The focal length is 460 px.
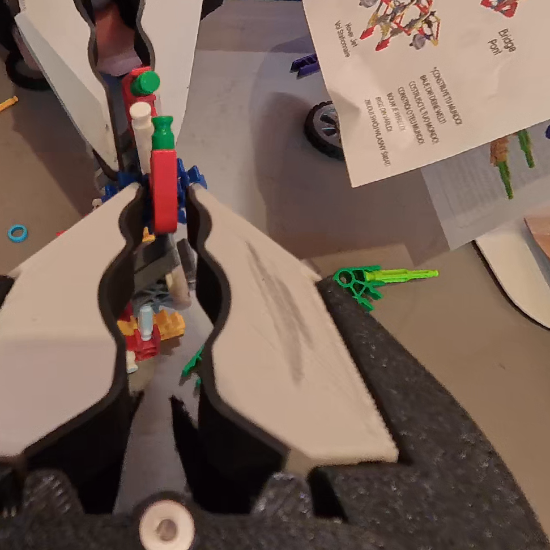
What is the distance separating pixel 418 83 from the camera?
16.6 centimetres

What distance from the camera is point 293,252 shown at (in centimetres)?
24.4

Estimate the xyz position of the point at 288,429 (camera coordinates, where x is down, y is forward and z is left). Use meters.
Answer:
(0.022, 0.071, -0.001)

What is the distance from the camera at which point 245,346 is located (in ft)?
0.269

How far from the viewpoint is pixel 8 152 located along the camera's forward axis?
0.229m

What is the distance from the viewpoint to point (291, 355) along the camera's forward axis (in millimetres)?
82

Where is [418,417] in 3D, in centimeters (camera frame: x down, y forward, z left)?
(2.1, 7.7, -2.0)

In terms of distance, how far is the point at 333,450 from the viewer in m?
0.070

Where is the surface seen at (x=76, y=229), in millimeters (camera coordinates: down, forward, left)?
(-11, 102, 48)

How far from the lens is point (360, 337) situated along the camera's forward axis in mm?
89

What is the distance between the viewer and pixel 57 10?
0.138 metres

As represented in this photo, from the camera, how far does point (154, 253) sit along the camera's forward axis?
135mm
